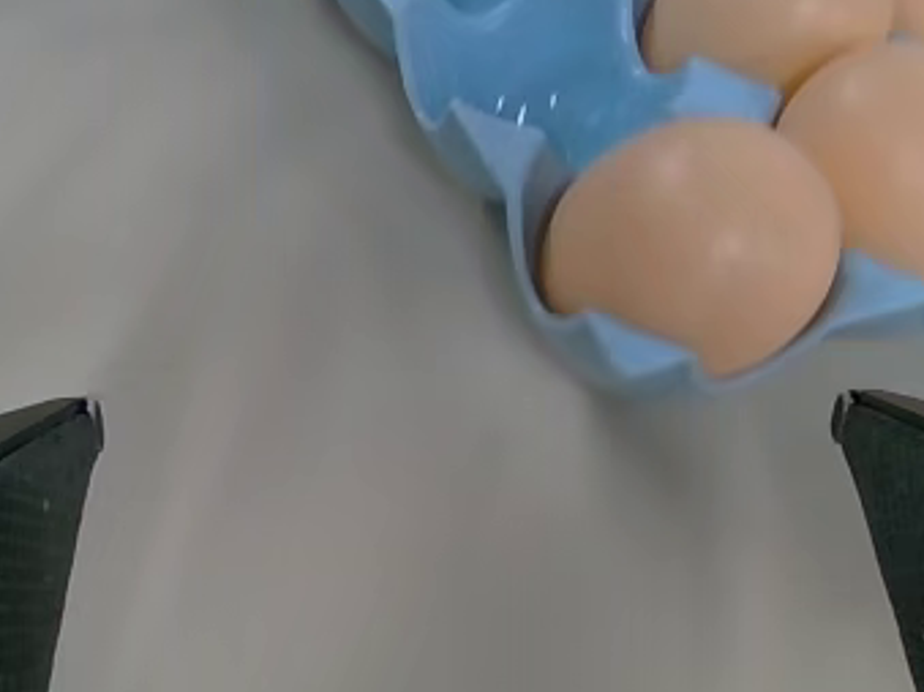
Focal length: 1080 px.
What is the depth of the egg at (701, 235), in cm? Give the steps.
Actual size ≈ 4.3 cm
Opposite edges: (573, 184), (829, 287)
Size in pixels = √((829 − 573)² + (287 − 184)²) = 276 px
Depth = focal length × actual size / size in pixels = 1080 × 4.3 / 276 = 16.8 cm
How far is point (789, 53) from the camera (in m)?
0.21
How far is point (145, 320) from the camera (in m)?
0.19
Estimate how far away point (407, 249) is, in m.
0.21
